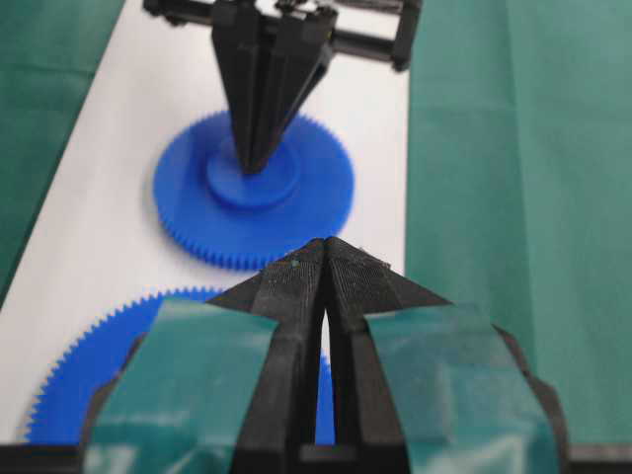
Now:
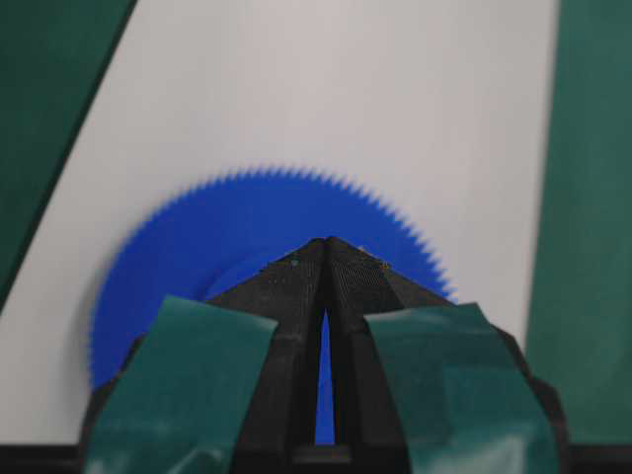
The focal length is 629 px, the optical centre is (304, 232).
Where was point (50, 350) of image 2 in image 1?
out of view
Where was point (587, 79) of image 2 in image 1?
[433, 178]
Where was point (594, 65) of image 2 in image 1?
[438, 166]
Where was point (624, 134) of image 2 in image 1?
[468, 218]
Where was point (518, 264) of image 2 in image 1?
hidden
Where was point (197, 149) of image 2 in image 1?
[112, 270]
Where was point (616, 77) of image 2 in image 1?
[456, 174]
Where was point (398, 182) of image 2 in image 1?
hidden
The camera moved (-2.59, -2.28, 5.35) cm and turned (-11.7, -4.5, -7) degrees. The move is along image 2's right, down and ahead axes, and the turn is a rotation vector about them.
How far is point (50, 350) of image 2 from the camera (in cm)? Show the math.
Same point in image 1: out of view, so can't triangulate
Depth by eye: about 26.5 cm
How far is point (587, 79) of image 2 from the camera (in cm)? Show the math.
Same point in image 1: (433, 178)
Lens distortion: small
Corrected for the turn = (433, 178) rotated by (11.7, 4.5, 7) degrees = (506, 63)
Parallax in x = 506 - 587 = -81 px
Pixels from centre = 506 - 304 = 202 px
Depth = (focal length * move right - pixels from centre * move ahead) / parallax = (629 * (-2.59) - 202 * 5.35) / (-81) = (-1629.11 - 1080.7) / (-81) = -2709.81 / (-81) = 33.5 cm
